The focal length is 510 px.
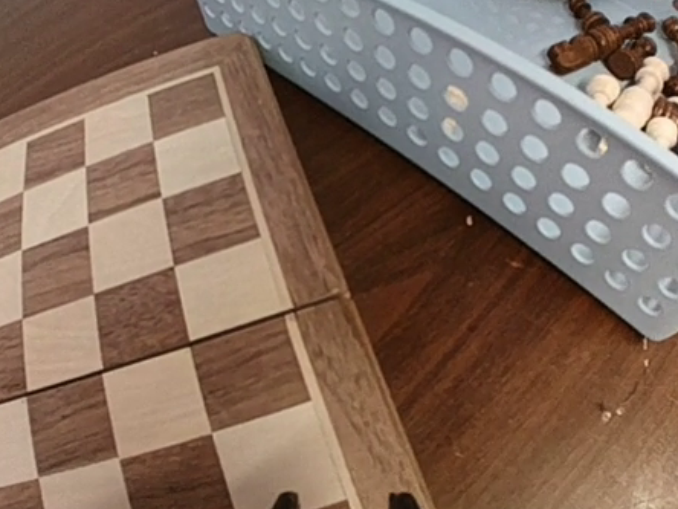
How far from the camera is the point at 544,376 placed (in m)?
0.166

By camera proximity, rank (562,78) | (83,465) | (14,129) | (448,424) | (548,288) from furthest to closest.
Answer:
(562,78) → (14,129) → (548,288) → (448,424) → (83,465)

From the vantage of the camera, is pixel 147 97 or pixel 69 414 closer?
pixel 69 414

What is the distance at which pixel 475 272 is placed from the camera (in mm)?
186

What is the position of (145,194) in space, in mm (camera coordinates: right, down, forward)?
(-71, -22, 181)

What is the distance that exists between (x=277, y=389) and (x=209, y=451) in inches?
1.06

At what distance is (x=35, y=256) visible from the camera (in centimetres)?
17.2

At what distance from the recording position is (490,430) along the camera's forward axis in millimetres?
159

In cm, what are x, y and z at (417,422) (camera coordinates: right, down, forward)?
(2.6, 5.5, 16.3)

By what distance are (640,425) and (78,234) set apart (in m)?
0.215

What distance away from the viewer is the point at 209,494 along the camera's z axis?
0.131 meters

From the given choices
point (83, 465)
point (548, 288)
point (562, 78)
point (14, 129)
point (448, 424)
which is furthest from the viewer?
point (562, 78)

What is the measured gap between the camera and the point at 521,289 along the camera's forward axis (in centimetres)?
18.2

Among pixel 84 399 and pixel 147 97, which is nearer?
pixel 84 399

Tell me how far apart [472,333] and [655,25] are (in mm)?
227

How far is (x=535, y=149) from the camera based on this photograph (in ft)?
0.469

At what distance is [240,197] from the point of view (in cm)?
17.7

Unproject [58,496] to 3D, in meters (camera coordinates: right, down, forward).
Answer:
(-0.086, 0.074, 0.131)

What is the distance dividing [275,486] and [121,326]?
7.1cm

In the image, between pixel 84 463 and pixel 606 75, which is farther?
pixel 606 75

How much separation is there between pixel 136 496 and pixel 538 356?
13.9 cm

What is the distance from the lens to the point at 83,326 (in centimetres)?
15.7

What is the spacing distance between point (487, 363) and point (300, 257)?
7.4 cm
